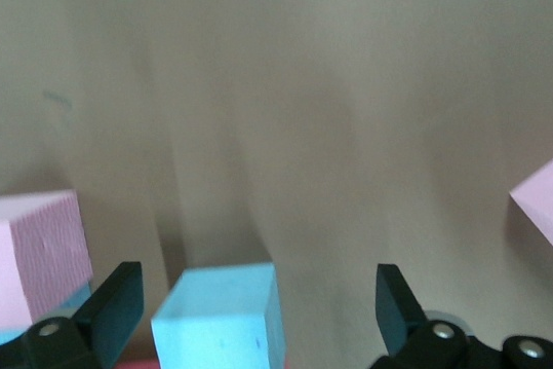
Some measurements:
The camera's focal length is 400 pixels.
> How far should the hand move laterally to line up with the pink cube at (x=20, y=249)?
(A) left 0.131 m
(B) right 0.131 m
A
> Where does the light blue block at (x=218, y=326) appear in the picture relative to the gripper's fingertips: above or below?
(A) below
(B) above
A
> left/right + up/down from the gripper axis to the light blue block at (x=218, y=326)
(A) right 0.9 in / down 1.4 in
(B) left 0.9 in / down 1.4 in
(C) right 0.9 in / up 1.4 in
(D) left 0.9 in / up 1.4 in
B
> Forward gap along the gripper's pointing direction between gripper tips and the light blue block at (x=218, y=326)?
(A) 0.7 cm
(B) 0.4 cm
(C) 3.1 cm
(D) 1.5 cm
C
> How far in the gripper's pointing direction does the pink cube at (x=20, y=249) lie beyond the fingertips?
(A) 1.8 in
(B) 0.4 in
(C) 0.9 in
A
